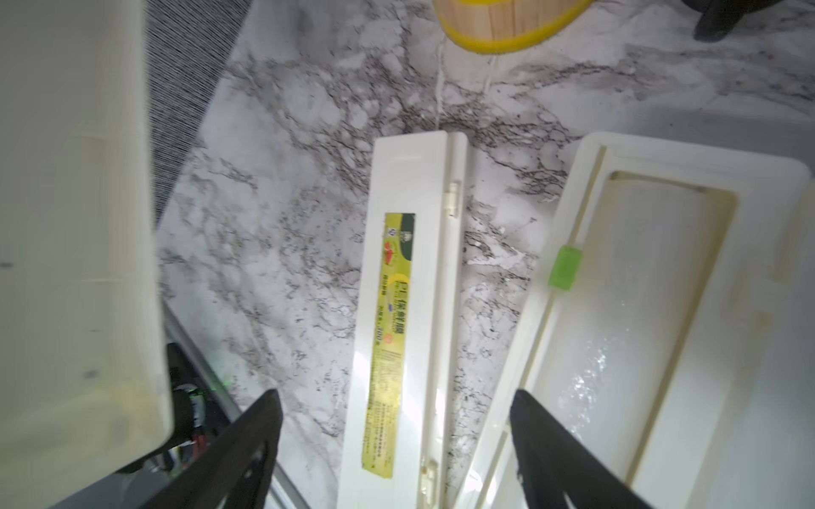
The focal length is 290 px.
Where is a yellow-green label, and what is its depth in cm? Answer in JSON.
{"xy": [397, 237], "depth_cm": 25.5}
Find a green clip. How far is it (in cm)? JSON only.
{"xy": [570, 255], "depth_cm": 15.7}
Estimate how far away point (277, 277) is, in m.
0.361
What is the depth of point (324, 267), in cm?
33.1
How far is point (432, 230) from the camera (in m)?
0.243
